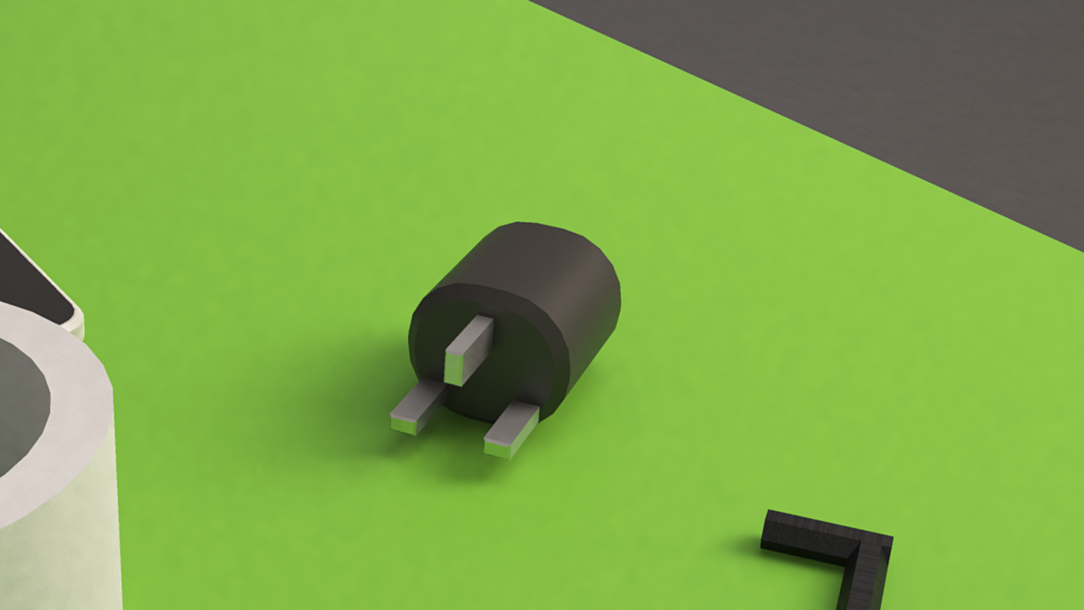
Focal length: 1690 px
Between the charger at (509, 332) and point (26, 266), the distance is 0.132 metres.
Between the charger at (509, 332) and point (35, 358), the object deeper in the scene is the charger at (509, 332).
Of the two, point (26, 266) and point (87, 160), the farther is point (87, 160).
